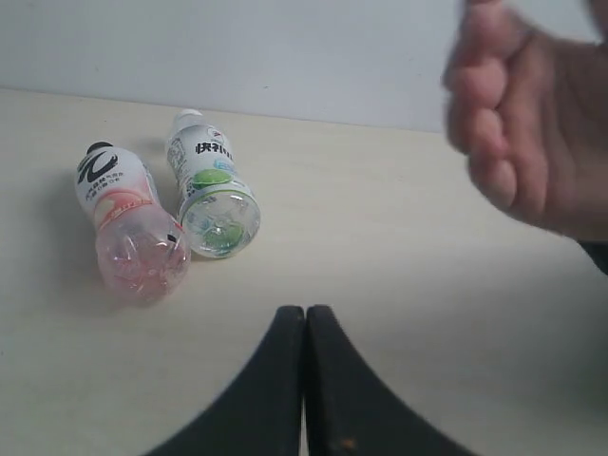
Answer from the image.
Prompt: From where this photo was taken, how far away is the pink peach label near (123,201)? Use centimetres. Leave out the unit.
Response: 36.1

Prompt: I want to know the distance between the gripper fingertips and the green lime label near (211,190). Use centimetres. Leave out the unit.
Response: 26.1

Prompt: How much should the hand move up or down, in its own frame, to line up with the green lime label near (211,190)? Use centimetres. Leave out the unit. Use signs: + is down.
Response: +4.0

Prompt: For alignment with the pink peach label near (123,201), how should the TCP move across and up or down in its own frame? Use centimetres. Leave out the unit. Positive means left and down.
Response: +13.6, +4.7

